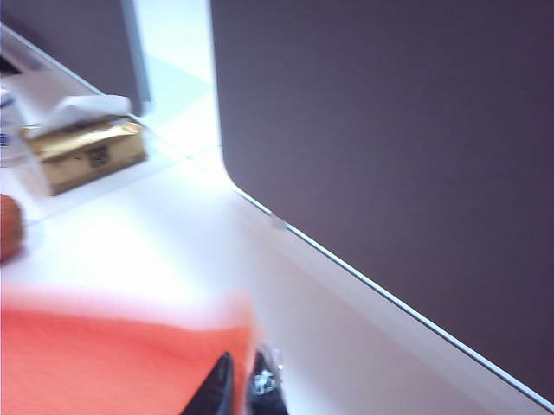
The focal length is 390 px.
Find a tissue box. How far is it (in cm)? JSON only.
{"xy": [75, 156], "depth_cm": 50.5}
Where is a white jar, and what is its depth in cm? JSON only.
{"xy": [12, 147], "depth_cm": 55.6}
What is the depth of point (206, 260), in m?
0.431
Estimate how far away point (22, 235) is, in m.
0.416
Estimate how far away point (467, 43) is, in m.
0.226
